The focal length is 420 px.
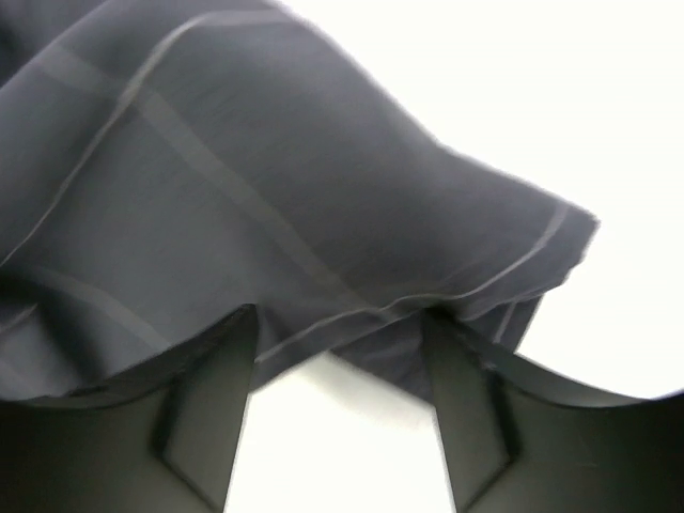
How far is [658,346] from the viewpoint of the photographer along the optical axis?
178mm

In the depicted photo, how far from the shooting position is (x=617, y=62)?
0.528 ft

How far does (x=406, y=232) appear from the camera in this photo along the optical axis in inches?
5.11

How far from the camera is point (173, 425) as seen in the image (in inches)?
3.09

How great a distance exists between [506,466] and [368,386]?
0.119 metres

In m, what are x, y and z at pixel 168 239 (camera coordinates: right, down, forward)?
(-0.062, -0.005, 0.154)

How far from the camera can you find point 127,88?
13.3 cm

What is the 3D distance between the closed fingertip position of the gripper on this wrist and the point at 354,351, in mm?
23

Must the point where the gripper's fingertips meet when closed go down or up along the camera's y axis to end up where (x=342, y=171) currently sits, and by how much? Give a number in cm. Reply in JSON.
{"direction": "up", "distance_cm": 4.6}

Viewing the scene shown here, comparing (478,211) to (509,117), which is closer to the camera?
(478,211)

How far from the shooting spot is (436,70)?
165 millimetres

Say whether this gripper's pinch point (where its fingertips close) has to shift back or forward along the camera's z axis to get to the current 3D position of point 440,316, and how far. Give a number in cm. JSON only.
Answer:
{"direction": "back", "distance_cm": 2.0}

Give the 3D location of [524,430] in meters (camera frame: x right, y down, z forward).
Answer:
(0.030, 0.028, 0.066)

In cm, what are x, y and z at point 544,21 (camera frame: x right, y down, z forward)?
(8.0, -9.0, 16.1)

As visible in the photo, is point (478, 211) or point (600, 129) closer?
point (478, 211)

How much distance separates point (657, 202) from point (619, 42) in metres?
0.065

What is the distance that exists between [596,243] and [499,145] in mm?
58

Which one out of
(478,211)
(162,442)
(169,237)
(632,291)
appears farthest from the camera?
(632,291)

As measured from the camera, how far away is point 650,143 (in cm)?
16.5

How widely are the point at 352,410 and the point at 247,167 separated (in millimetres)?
121

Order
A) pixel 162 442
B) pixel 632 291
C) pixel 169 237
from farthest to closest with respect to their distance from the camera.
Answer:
pixel 632 291 > pixel 169 237 > pixel 162 442

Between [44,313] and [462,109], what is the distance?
7.53 inches

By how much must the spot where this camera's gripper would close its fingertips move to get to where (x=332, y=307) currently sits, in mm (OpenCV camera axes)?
(-2, -2, 0)

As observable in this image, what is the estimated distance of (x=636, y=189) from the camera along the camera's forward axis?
168mm

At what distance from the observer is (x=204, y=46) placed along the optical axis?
12.5cm

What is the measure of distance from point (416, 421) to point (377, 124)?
135 mm

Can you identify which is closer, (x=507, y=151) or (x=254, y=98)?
(x=254, y=98)
